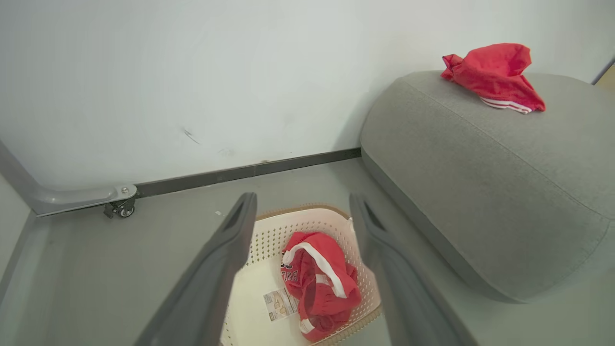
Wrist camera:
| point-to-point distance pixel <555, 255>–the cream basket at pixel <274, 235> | 488 millimetres |
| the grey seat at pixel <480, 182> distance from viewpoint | 443 millimetres |
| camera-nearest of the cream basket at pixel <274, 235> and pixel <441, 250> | the cream basket at pixel <274, 235> |
